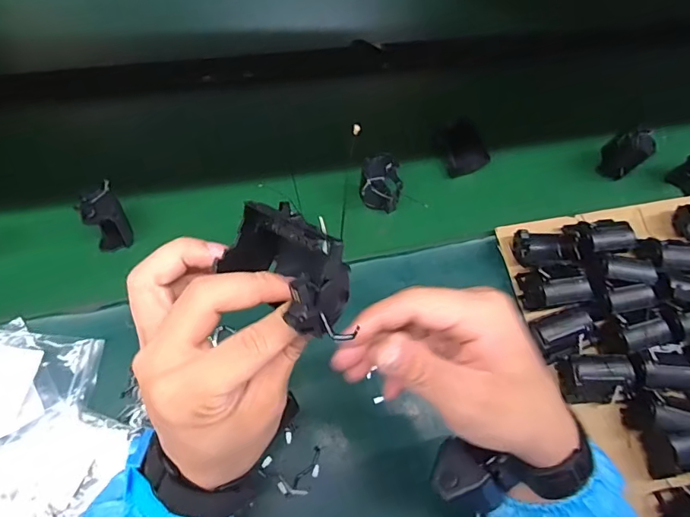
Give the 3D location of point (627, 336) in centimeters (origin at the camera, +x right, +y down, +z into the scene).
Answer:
(30.5, 8.4, 49.9)

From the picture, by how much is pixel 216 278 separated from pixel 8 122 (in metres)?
0.582

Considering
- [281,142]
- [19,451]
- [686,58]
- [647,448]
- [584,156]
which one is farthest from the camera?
[686,58]

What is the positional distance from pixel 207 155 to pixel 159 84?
0.413ft

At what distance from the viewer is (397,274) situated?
1.784 feet

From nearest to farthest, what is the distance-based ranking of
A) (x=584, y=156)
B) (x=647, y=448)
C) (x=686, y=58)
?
(x=647, y=448), (x=584, y=156), (x=686, y=58)

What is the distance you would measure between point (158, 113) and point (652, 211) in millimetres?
722

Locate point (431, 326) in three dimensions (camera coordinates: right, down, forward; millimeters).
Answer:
(46, 37, 249)

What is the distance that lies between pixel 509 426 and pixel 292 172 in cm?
62.8

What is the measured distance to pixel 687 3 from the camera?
99.8 cm

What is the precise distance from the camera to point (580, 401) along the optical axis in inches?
19.53

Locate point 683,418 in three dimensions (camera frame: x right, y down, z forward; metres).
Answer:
(0.342, 0.162, 0.466)

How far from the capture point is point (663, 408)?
46.8cm

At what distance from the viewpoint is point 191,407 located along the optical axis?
216mm

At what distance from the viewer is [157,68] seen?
701 millimetres

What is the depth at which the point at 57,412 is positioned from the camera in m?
0.438

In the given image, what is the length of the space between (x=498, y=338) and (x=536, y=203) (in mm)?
502

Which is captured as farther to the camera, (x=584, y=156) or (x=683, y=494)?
(x=584, y=156)

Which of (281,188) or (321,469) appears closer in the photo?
(321,469)

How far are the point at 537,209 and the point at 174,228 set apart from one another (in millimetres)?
509

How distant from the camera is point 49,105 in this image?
2.139 feet

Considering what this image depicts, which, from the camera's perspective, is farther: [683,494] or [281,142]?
[281,142]

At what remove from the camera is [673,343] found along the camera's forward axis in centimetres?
50.8
